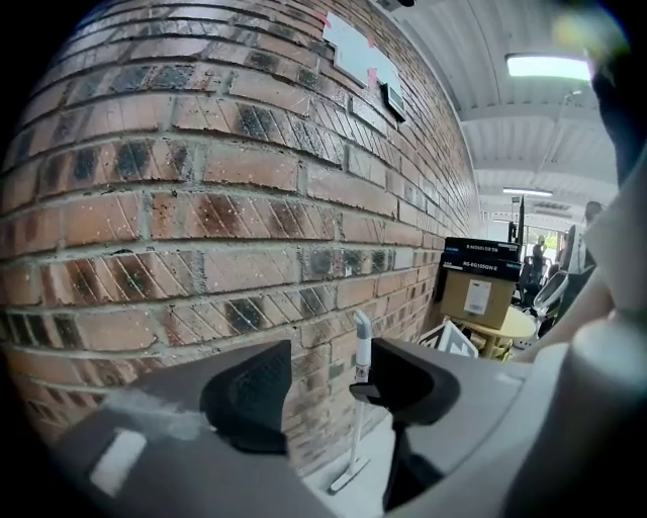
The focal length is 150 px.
What's the range from the camera to pixel x=272, y=145 (cm)? Number only.
15.3
Tell me how far it is between pixel x=235, y=283 and pixel x=291, y=336. I need it in cm. Number only.
11.6
Tell me the distance between the camera and the broom. I need it in cm. Number only. (Use "None" if it's out of view.)
22.4
